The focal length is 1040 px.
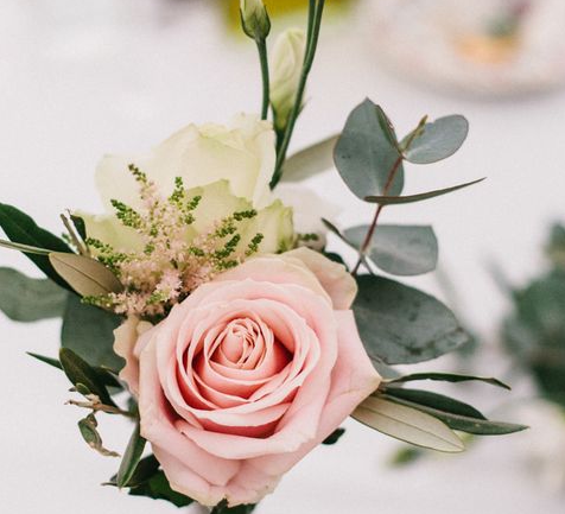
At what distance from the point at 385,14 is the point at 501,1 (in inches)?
4.9

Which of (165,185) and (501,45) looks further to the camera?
(501,45)

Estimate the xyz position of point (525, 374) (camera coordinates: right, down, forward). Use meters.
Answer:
(0.18, 0.09, 0.80)

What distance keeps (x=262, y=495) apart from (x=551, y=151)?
2.41ft

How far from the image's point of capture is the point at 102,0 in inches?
43.7

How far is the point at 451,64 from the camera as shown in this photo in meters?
1.07

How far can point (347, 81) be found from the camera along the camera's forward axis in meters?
1.09

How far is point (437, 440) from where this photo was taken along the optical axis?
1.25 feet

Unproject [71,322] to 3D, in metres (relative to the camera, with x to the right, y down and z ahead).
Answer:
(-0.09, 0.03, 0.42)

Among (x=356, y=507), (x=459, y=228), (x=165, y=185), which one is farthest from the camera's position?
(x=459, y=228)

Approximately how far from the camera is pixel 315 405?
1.18ft

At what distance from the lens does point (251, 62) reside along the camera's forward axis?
1105mm

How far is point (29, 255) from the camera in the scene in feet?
1.28

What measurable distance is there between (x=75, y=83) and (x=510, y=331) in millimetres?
535

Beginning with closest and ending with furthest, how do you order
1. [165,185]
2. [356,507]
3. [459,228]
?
[165,185] < [356,507] < [459,228]

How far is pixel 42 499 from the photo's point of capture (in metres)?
0.73

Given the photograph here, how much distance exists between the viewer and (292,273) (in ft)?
1.24

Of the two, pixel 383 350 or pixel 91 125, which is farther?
pixel 91 125

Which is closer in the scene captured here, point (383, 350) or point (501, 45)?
point (383, 350)

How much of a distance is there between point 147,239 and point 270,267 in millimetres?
46

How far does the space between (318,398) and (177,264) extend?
73 millimetres

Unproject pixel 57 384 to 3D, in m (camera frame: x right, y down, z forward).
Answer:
(-0.18, 0.10, 0.81)

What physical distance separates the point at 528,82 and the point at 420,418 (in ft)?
2.40
